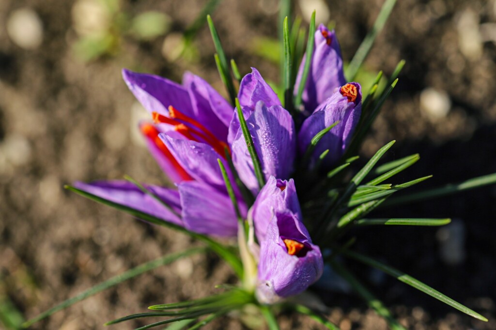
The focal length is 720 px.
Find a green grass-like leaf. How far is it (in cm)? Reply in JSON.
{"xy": [115, 283], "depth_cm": 26.7}
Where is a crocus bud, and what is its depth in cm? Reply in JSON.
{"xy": [322, 69], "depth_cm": 24.2}
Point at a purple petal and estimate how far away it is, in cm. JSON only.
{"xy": [137, 198], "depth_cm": 26.0}
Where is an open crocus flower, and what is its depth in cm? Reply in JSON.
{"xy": [181, 155], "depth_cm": 23.6}
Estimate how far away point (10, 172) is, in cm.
37.2
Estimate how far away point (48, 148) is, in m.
0.373
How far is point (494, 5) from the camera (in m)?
0.377
